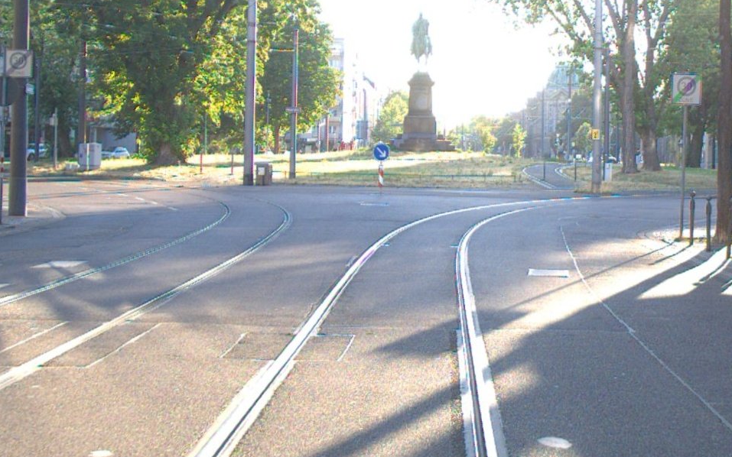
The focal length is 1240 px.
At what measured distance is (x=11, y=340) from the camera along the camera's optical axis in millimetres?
10271

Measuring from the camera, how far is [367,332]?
35.9 ft

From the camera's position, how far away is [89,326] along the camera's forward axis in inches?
434

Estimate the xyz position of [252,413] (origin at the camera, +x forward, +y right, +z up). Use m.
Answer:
(7.76, -0.69, -1.07)

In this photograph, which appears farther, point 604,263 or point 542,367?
point 604,263

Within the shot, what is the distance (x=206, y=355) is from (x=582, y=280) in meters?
7.17

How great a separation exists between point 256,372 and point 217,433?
185 cm

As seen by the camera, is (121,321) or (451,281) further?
(451,281)

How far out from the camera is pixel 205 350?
978 centimetres

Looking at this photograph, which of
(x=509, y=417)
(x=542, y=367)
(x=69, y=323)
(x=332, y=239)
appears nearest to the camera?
(x=509, y=417)

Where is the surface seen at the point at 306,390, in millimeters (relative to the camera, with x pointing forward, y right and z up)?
(8303, -388, -1013)

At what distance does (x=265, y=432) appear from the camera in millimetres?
7050

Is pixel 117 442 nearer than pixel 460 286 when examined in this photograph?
Yes

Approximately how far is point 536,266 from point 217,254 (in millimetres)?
4790

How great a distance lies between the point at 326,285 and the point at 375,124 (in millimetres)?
30782

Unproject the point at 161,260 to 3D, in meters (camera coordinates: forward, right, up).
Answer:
(17.63, -2.84, -0.41)

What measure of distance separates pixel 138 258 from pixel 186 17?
48.7m

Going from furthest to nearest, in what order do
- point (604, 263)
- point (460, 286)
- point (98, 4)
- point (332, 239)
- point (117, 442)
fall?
point (98, 4), point (332, 239), point (604, 263), point (460, 286), point (117, 442)

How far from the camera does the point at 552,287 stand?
14.9 m

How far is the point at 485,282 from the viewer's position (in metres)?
15.3

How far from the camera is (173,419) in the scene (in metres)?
7.33

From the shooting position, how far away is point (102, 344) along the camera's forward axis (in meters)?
10.1

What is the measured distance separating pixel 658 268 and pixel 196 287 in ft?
22.9
